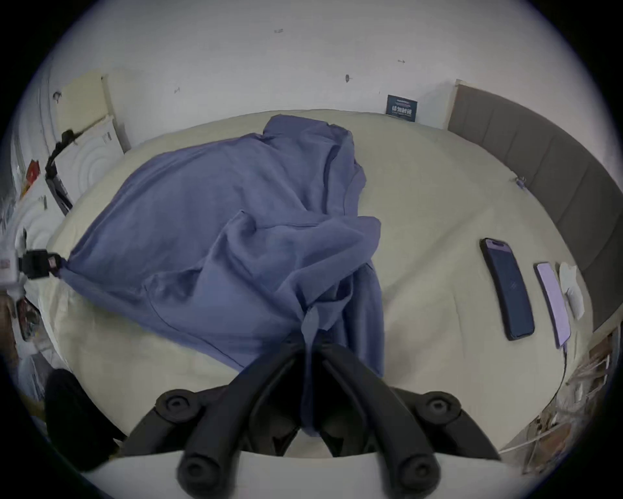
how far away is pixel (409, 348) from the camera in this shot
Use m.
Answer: Pixel (409, 348) sits about 0.125m away.
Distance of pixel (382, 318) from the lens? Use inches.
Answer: About 5.2in.
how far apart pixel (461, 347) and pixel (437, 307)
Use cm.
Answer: Best guess: 4.8cm.
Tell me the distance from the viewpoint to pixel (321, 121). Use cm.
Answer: I'd say 35.0cm.
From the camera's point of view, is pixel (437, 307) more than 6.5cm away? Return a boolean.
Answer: true
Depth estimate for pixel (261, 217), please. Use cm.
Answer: I'd say 19.5cm.
